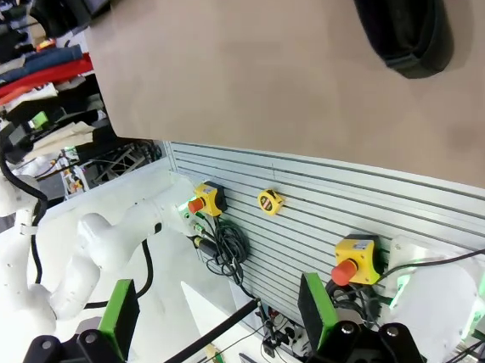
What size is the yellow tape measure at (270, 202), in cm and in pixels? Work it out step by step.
True span: about 6.1 cm
Opposite edges: (259, 193), (279, 209)
Span in pixels = sqrt((279 - 259)^2 + (209 - 193)^2) = 26 px
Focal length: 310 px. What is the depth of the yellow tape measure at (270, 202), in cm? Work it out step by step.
Distance = focal length * true span / span in pixels = 310 * 6.1 / 26 = 72.7 cm
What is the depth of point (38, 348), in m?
0.09
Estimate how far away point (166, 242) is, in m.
1.77
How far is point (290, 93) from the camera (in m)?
0.38
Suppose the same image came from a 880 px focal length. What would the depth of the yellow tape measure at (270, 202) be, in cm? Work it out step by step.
Distance = focal length * true span / span in pixels = 880 * 6.1 / 26 = 206.5 cm
